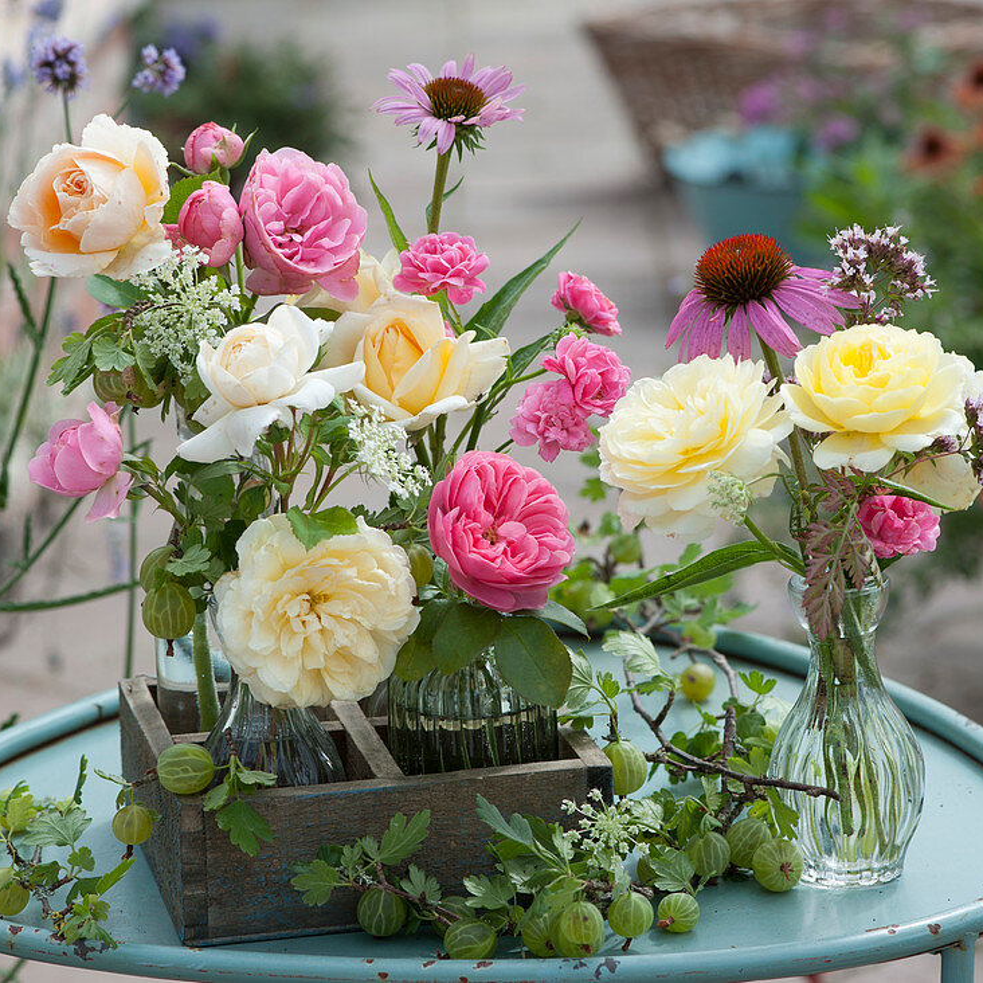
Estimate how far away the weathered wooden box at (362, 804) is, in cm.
174.7
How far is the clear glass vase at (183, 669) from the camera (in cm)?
187.0
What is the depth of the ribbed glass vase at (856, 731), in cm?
177.9
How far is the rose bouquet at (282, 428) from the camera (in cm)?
171.7
